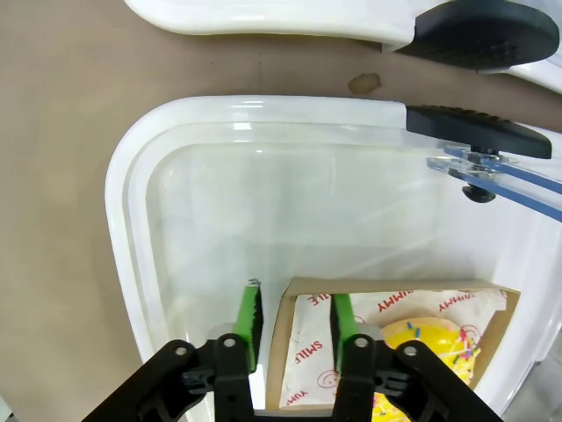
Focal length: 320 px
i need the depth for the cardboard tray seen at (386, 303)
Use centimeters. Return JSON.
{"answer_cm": 17.4}
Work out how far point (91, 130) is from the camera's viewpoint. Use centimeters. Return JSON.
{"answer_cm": 13.8}
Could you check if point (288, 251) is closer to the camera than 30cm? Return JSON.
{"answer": true}
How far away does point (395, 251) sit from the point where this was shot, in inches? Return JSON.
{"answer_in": 6.5}
